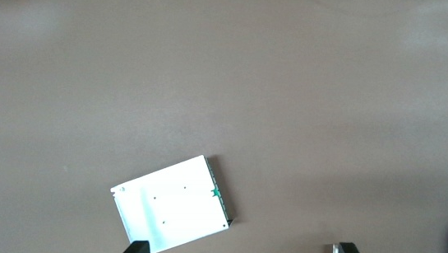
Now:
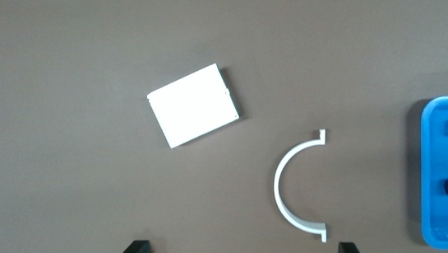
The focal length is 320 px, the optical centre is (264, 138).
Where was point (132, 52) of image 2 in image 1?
[101, 126]
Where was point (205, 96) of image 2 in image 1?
[186, 196]
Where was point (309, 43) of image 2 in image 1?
[326, 132]
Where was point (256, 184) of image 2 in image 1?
out of view
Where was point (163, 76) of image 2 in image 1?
[137, 160]
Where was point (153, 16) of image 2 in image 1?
[131, 85]
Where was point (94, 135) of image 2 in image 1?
[42, 227]
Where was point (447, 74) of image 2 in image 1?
out of view
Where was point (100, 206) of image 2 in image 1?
out of view
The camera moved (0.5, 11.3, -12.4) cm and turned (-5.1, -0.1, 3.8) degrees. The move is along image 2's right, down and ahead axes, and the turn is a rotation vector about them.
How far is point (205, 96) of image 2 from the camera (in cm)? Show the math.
In image 1: (186, 196)
Lens distortion: small
Without the rotation = (186, 196) rotated by (5.1, 0.1, -3.8) degrees = (191, 172)
Shift in y = 172 - 96 = 76 px
Pixels from centre = 172 - 138 = 34 px
Depth = (focal length · move down - pixels from centre · move ahead) / shift = (320 · 11.3 - 34 · (-12.4)) / 76 = (3616 - (-421.6)) / 76 = 4037.6 / 76 = 53.1 cm
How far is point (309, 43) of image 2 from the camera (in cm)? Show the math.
In image 1: (326, 132)
Lens distortion: small
Without the rotation = (326, 132) rotated by (5.1, 0.1, -3.8) degrees = (325, 99)
Shift in y = 99 - 43 = 56 px
Pixels from centre = 99 - 138 = -39 px
Depth = (focal length · move down - pixels from centre · move ahead) / shift = (320 · 11.3 - (-39) · (-12.4)) / 56 = (3616 - 483.6) / 56 = 3132.4 / 56 = 55.9 cm
